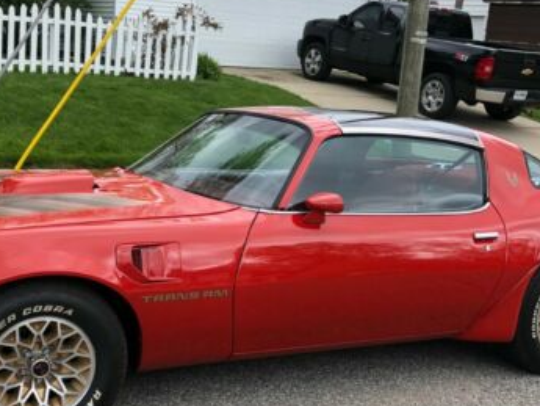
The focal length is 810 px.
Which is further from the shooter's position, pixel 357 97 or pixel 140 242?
pixel 357 97

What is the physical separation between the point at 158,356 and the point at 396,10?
1340cm

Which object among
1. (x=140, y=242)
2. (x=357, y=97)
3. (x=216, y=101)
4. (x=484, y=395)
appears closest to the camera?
(x=140, y=242)

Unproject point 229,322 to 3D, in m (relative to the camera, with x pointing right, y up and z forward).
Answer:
(-0.18, -0.53, 3.58)

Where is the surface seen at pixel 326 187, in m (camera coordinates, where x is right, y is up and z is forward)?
(0.27, 0.08, 4.03)

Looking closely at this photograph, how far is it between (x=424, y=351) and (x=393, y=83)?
41.3ft

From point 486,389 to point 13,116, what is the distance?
24.8ft

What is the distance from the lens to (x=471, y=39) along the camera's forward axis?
15.5 m

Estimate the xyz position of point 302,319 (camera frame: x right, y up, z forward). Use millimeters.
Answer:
(151, -539, 3783)

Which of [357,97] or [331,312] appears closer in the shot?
[331,312]

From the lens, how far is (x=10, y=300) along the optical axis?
3.07 metres

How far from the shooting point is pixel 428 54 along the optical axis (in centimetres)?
1452

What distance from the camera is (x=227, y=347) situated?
3.65 meters

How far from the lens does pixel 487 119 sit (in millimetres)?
16215

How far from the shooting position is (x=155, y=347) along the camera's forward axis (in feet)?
11.4

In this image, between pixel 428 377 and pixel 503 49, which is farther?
pixel 503 49

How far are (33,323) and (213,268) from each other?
2.64ft

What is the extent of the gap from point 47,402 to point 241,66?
16.6 m

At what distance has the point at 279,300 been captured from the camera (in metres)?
3.69

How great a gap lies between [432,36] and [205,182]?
11890 millimetres

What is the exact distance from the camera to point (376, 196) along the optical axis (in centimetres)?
418

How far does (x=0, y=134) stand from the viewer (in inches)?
371

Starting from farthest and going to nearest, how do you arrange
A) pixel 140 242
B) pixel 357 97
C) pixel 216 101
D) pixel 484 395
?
1. pixel 357 97
2. pixel 216 101
3. pixel 484 395
4. pixel 140 242
